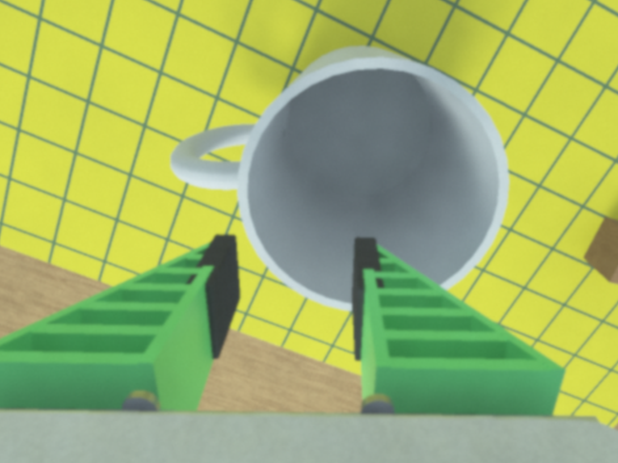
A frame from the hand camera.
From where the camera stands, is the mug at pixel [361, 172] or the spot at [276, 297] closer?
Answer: mug at pixel [361, 172]
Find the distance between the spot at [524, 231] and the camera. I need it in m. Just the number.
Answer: 0.258
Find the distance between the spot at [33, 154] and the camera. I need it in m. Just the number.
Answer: 0.260
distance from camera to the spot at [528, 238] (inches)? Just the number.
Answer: 10.2
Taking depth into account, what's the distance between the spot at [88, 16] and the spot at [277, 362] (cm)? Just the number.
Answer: 133.6
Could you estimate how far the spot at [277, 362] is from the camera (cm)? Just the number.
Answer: 144.9
